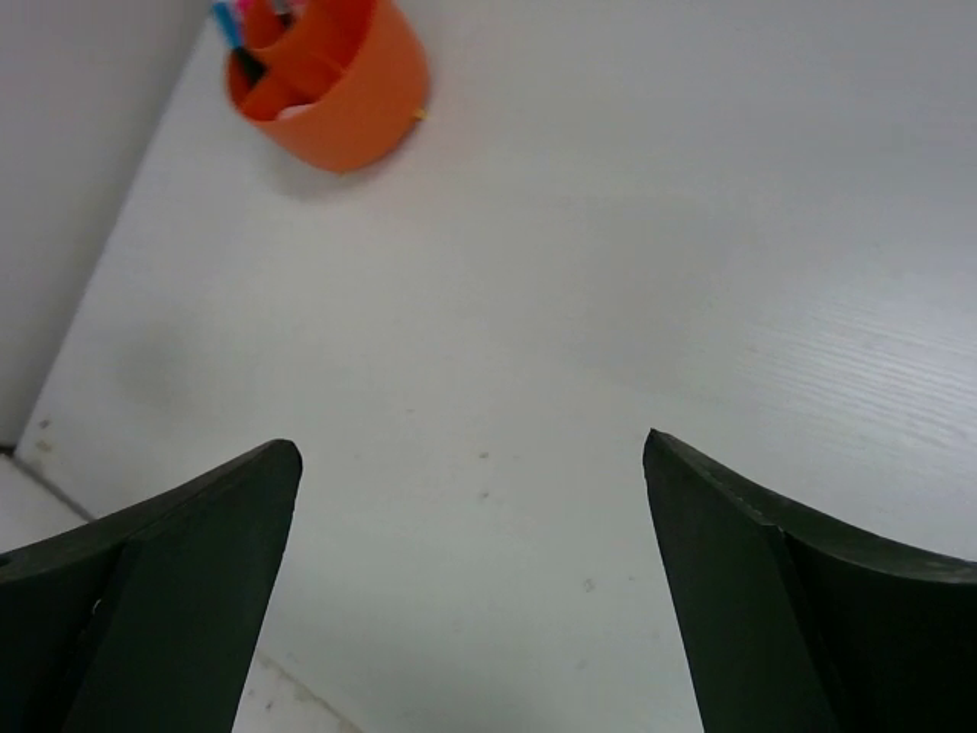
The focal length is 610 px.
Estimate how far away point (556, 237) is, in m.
0.430
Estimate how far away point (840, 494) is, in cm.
32.4
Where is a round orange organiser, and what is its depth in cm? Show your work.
Location: (347, 64)
Edges: (228, 86), (428, 86)
Size in pixels = 428 - 228 = 200 px
Physical size ~ 16.1 cm
Distance = focal length * physical size / size in pixels = 610 * 16.1 / 200 = 49.1 cm
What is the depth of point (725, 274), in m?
0.375
